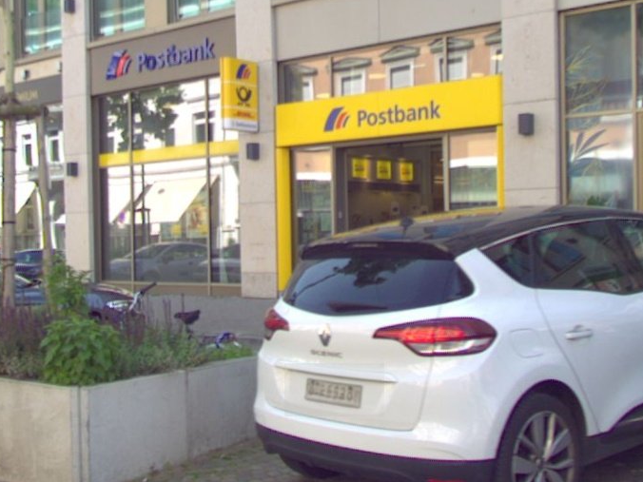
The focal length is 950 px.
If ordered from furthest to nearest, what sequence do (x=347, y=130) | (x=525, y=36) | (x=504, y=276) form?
(x=347, y=130)
(x=525, y=36)
(x=504, y=276)

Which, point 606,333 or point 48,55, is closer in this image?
point 606,333

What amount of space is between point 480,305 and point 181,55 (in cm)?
1347

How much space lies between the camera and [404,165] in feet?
77.4

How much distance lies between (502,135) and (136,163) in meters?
7.83

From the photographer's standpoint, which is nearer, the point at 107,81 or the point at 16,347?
the point at 16,347

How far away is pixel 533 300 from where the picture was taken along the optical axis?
199 inches

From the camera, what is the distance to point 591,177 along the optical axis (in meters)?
13.3

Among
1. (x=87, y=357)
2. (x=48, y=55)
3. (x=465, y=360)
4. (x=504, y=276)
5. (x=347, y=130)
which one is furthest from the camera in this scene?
(x=48, y=55)

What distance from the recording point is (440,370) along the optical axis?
15.5 feet

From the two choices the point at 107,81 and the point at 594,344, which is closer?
the point at 594,344

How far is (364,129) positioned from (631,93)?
3973 millimetres

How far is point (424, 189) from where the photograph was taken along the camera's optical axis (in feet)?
79.2

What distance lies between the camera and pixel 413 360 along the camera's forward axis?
4.80 metres

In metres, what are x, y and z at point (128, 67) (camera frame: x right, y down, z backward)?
(-3.77, -3.31, -18.29)

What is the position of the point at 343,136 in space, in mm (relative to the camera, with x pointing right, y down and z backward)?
(331, -1629, -15269)

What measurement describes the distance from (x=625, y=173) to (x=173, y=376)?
8.53m

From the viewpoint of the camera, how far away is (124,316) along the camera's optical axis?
7.21 metres

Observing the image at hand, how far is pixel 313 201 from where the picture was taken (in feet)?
53.4

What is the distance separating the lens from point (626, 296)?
222 inches

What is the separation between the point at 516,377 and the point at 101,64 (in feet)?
50.9

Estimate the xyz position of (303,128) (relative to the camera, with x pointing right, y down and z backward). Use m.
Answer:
(-0.31, -1.80, -15.69)

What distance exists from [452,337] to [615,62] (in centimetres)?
923
